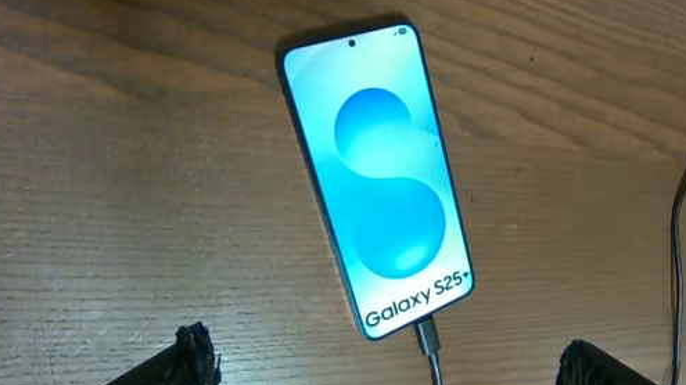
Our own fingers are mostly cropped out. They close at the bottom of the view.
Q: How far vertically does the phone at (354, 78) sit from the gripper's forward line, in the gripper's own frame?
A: 3.3 cm up
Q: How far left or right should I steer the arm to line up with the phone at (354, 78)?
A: 1.6 cm left
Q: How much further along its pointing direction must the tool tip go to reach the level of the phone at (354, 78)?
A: 15.3 cm
